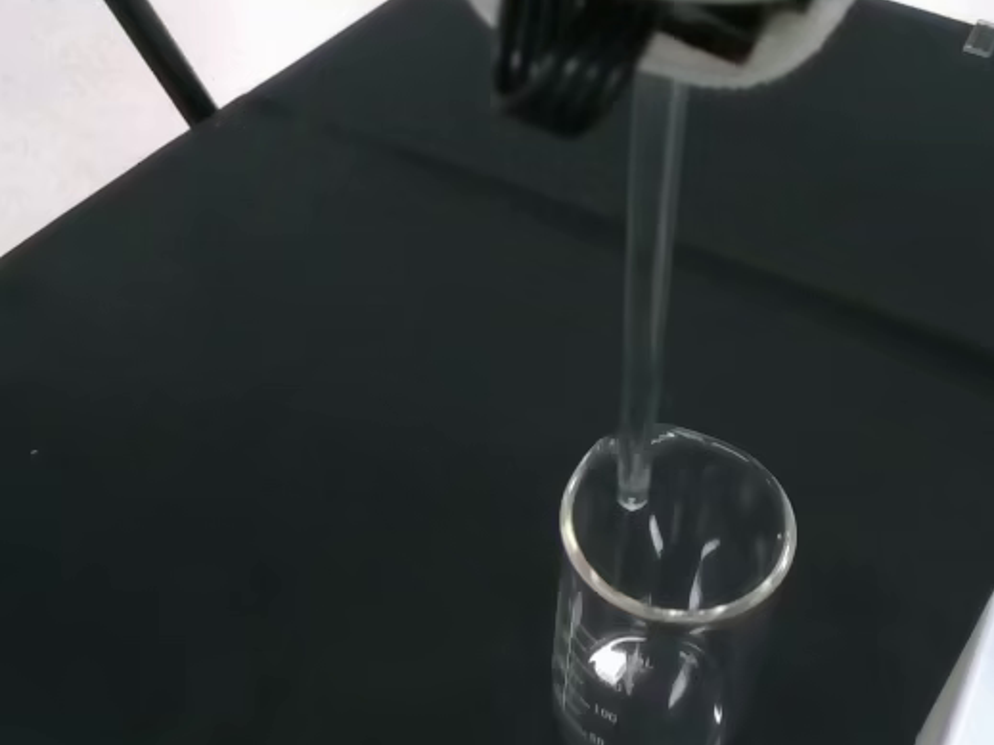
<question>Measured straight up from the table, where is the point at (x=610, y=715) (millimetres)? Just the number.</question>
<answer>37</answer>
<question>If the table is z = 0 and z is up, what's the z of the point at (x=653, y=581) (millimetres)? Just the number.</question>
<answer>40</answer>
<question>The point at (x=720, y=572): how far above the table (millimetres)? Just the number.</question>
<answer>58</answer>
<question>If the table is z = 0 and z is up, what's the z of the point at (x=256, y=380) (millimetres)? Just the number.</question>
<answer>0</answer>
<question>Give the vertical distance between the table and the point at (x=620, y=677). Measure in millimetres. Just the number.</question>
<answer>60</answer>
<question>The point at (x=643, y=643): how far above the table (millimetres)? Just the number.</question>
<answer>81</answer>
